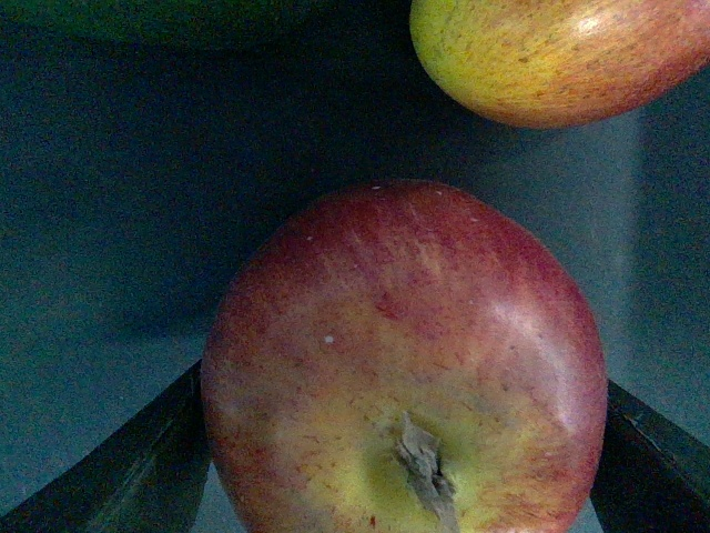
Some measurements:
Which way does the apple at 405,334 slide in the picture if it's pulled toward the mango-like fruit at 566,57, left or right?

right

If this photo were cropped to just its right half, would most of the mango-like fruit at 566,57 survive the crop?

yes

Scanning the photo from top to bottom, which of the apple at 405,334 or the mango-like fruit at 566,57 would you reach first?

the mango-like fruit

